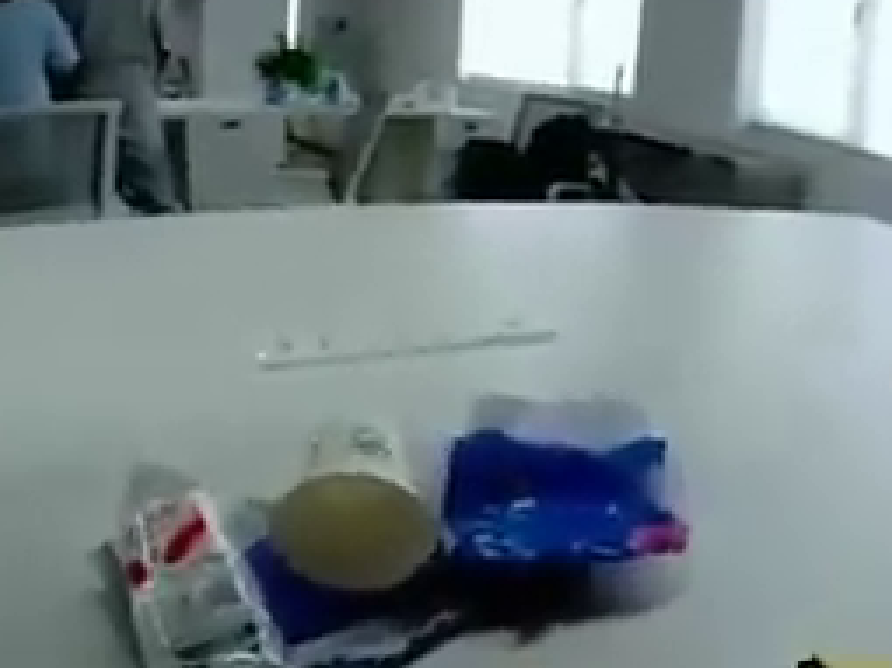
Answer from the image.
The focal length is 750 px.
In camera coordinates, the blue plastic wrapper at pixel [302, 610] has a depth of 0.34 meters.
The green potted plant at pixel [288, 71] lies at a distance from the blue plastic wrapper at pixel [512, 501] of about 3.57 meters.
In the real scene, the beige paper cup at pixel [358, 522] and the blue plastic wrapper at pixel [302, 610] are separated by 0.05 meters, point to point.
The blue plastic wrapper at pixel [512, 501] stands 0.06 meters high.
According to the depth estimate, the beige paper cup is 0.33 meters from the camera.
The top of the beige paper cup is 0.08 meters above the table.
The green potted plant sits 3.56 meters from the camera.
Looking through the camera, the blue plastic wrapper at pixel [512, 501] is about 0.37 meters away.
